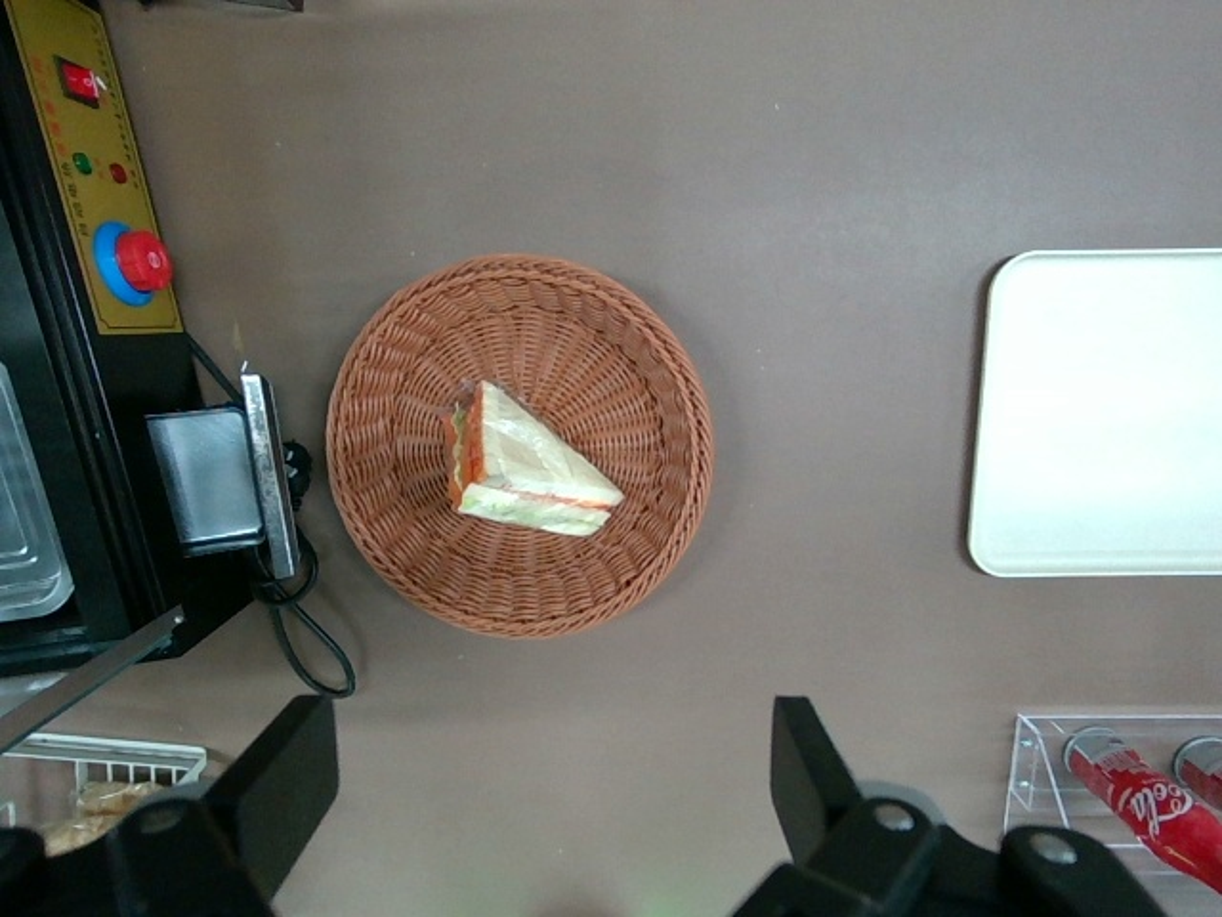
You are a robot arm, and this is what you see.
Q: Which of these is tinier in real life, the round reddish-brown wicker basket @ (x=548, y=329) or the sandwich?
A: the sandwich
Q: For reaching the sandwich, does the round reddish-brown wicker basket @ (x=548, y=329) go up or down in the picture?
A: down
